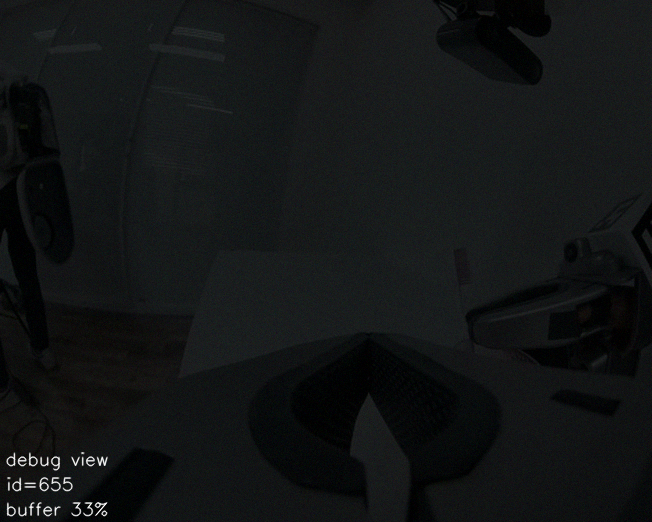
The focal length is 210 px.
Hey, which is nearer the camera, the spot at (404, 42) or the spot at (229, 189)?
spot at (404, 42)
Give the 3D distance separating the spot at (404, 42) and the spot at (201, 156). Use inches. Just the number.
55
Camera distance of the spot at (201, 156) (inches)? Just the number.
48
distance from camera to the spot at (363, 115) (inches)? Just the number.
40
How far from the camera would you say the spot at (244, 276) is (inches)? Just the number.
19
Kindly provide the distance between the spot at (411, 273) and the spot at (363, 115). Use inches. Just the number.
38
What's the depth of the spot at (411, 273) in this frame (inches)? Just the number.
26
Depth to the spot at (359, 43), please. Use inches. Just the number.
42
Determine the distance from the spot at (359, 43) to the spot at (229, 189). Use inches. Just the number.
58
